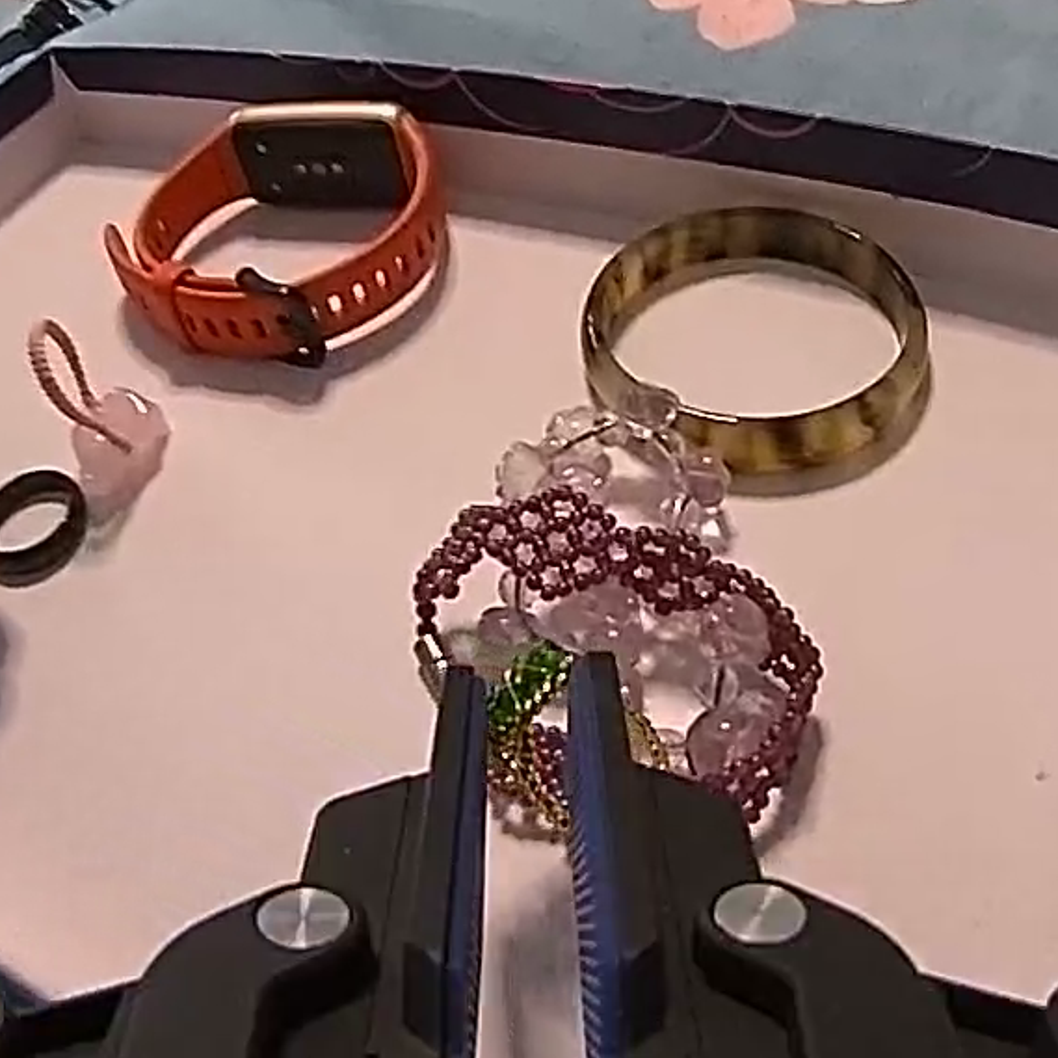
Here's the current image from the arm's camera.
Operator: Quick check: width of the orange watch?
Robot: I'd put it at 2.7 inches.
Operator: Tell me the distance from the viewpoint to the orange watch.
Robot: 9.6 inches from the camera.
